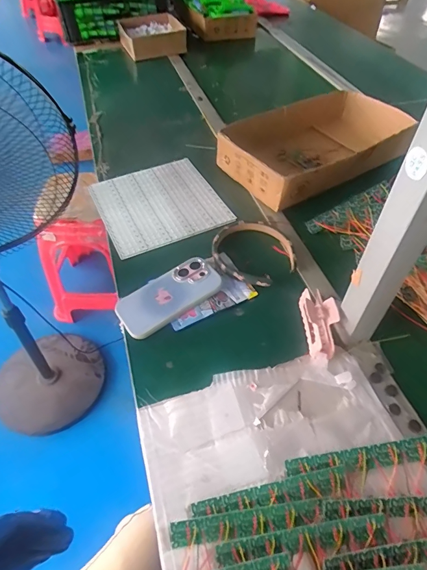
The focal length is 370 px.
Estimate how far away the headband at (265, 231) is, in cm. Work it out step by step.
Opposite edges: (212, 255), (295, 255)
Actual span ≈ 14.5 cm
Span in the image = 295 - 212 = 83 px
Depth = focal length × actual span / span in the image = 370 × 14.5 / 83 = 64.6 cm
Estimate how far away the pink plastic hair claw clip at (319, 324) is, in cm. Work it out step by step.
Opposite edges: (316, 290), (331, 358)
Actual span ≈ 10.1 cm
Span in the image = √((331 - 316)² + (358 - 290)²) = 70 px
Depth = focal length × actual span / span in the image = 370 × 10.1 / 70 = 53.4 cm
